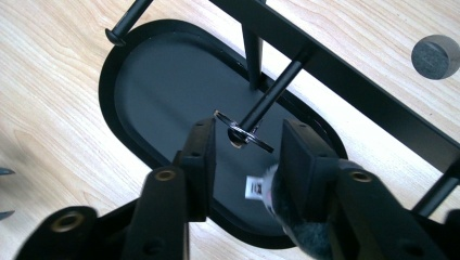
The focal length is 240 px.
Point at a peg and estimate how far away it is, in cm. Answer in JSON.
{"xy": [275, 94], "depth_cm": 9.1}
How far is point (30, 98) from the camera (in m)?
0.30
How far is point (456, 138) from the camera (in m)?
0.25
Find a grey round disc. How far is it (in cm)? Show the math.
Position in the image: (436, 57)
Edge pixels: (435, 35), (435, 79)
Size in the image = 79 − 35 = 44 px
Actual size ≈ 5.0 cm
Distance = focal length × actual size ÷ size in the image = 240 × 5.0 ÷ 44 = 27.3 cm
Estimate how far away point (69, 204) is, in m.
0.29
